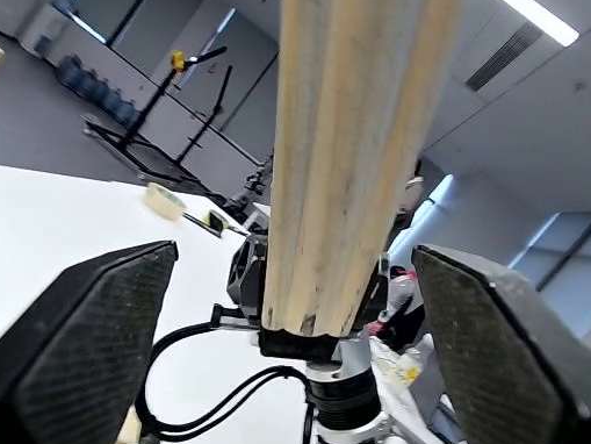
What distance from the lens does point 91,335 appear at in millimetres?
61

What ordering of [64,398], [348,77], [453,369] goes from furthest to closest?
1. [348,77]
2. [453,369]
3. [64,398]

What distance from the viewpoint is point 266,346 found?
22.4 centimetres

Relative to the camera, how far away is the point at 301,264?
0.130 m

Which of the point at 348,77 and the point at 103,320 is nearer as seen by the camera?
the point at 103,320

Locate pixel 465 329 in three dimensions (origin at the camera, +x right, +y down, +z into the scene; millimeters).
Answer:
(34, 22, 69)

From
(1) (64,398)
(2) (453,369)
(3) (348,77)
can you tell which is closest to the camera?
(1) (64,398)

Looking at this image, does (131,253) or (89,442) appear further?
(131,253)

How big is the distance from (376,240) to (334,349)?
170mm

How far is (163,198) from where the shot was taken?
930 mm

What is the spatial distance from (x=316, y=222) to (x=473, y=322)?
0.195ft

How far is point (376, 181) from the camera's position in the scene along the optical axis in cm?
11.7

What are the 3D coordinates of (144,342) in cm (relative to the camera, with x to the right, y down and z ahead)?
(-3.5, 2.8, 8.2)

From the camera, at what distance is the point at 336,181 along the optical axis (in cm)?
11.4

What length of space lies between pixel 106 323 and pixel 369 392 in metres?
0.284

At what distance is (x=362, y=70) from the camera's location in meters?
0.095

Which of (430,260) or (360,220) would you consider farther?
(360,220)

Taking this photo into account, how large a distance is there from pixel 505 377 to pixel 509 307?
1.2 cm

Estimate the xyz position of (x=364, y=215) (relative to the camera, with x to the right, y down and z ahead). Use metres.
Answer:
(0.022, -0.002, 0.113)

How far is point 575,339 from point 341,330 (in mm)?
112

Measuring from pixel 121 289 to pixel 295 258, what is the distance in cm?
6.8

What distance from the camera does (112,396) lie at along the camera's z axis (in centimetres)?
6.7

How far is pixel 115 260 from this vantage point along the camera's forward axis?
0.075m
